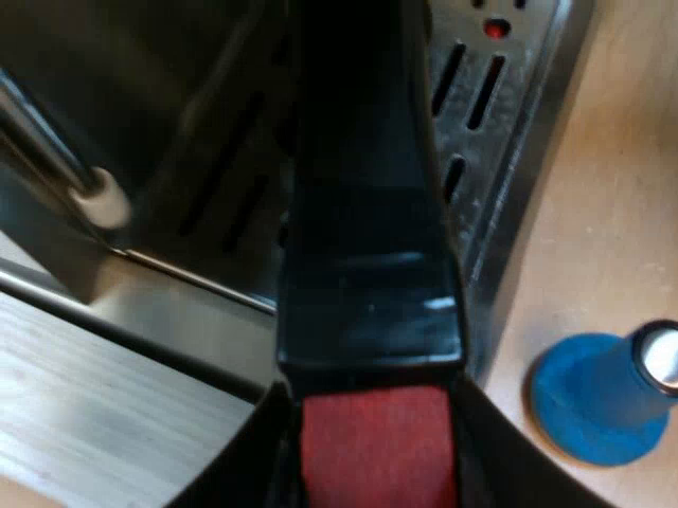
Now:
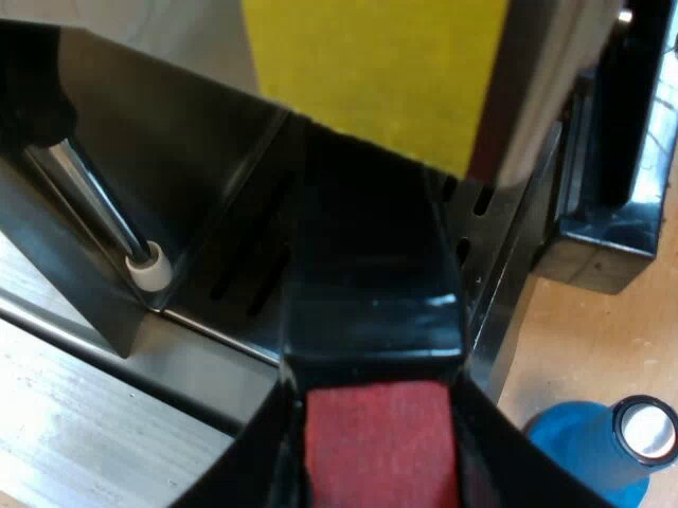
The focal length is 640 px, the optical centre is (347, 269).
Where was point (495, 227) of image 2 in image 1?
[493, 144]
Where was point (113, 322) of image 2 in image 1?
[67, 264]
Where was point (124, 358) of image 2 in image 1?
[85, 305]
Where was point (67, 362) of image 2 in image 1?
[18, 309]
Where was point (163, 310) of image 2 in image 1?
[127, 251]
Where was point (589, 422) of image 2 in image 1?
[603, 353]
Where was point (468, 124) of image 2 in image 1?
out of view
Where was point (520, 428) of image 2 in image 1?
[526, 364]
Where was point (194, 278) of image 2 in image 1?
[159, 215]
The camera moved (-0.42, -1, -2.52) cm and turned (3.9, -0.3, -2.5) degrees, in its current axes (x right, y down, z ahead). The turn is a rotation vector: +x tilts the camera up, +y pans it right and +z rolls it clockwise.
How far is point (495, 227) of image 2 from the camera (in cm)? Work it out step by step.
In image 1: (493, 144)
Lens distortion: small
Without the rotation = (493, 144) rotated by (-3.9, 0.3, 2.5) degrees = (499, 195)
Parallax in y = 195 - 227 = -32 px
Pixels from centre = 195 - 269 = -74 px
Depth = (focal length * move down - pixels from centre * move ahead) / parallax = (640 * (-1) - (-74) * (-2.52)) / (-32) = (-640 - 186.48) / (-32) = -826.48 / (-32) = 25.8 cm
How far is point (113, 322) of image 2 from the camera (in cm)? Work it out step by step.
In image 1: (67, 264)
Lens distortion: small
Without the rotation = (67, 264) rotated by (-3.9, 0.3, 2.5) degrees = (70, 295)
Parallax in x = 70 - 113 = -43 px
Pixels from centre = 70 - 347 = -277 px
Depth = (focal length * move right - pixels from centre * move ahead) / parallax = (640 * (-0.42) - (-277) * (-2.52)) / (-43) = (-268.8 - 698.04) / (-43) = -966.84 / (-43) = 22.5 cm
